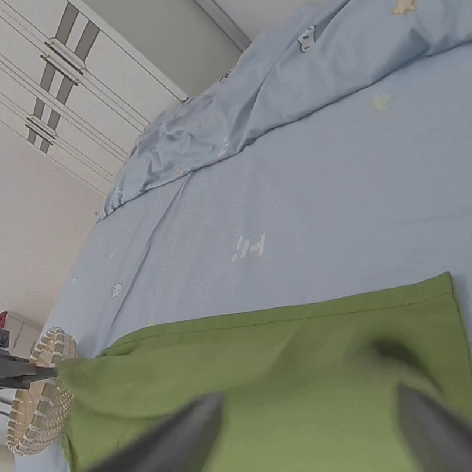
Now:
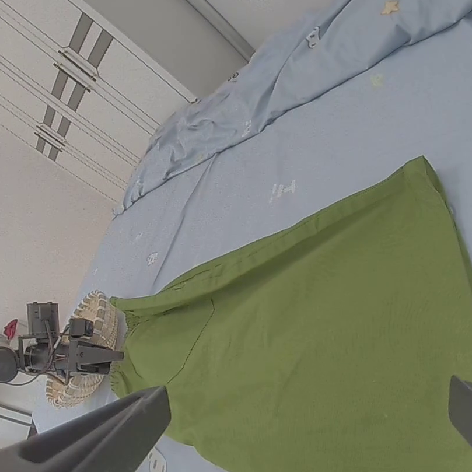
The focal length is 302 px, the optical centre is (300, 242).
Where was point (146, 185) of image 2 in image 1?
[125, 194]
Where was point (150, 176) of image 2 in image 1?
[129, 185]
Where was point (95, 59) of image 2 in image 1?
[82, 52]
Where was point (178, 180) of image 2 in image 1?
[154, 195]
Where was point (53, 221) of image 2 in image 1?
[44, 215]
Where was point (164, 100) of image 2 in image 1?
[153, 96]
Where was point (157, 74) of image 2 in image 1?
[146, 70]
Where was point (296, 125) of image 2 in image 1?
[277, 151]
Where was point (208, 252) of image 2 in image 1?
[164, 308]
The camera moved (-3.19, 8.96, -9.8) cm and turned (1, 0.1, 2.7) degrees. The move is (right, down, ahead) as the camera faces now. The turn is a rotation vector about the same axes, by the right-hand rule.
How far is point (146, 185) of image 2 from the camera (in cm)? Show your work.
In image 1: (125, 194)
Lens distortion: too large to triangulate
Estimated depth: about 99.6 cm
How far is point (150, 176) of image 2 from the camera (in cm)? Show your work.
In image 1: (129, 185)
Lens distortion: too large to triangulate
Estimated depth: about 97.2 cm
